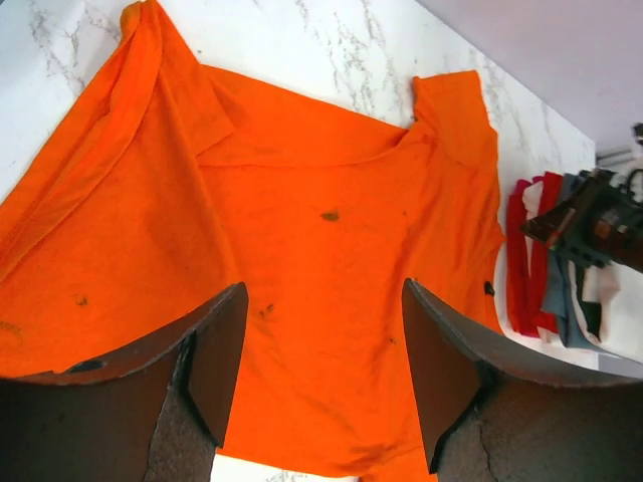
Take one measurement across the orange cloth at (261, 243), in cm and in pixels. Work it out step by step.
True size ~ 51.5 cm
Edge pixels: (16, 188), (484, 293)
Apparent size = sqrt((484 - 16)**2 + (293 - 188)**2) = 480 px
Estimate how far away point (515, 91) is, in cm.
65.4
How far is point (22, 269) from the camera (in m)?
0.27
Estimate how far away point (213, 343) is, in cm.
10.5
